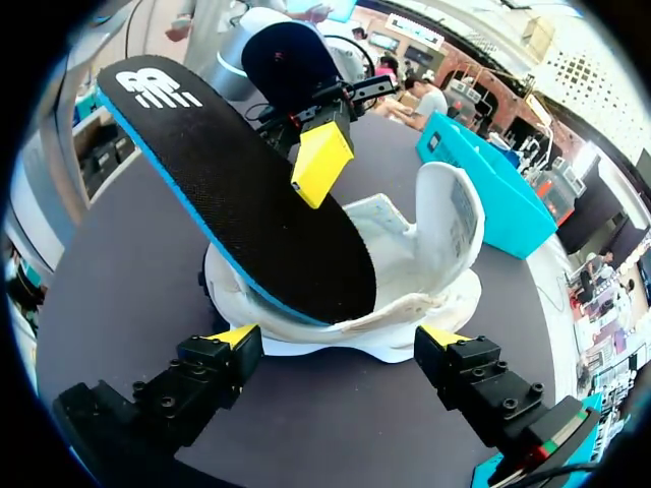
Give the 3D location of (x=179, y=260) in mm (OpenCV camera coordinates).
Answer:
(-178, 12, 190)

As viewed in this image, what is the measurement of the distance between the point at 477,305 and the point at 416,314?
0.761 ft

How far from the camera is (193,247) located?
20.5cm

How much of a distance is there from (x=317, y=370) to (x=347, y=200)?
239mm

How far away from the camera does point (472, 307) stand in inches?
8.02

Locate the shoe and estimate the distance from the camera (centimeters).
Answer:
[407, 306], 11.1 centimeters

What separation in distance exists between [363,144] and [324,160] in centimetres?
43.6

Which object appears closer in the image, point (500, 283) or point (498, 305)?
point (498, 305)

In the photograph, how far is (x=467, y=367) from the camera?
62 millimetres

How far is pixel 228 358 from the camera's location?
69 mm

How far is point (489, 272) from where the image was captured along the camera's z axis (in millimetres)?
334

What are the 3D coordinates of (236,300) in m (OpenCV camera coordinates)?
(-0.057, 0.028, 0.106)

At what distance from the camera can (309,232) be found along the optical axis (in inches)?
4.34

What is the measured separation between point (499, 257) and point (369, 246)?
15.38 inches

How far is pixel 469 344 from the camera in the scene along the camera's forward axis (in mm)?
72

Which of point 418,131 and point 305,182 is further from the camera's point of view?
point 418,131

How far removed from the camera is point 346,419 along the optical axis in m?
0.151

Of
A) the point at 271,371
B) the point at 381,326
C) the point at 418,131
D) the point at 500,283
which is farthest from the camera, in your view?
the point at 418,131
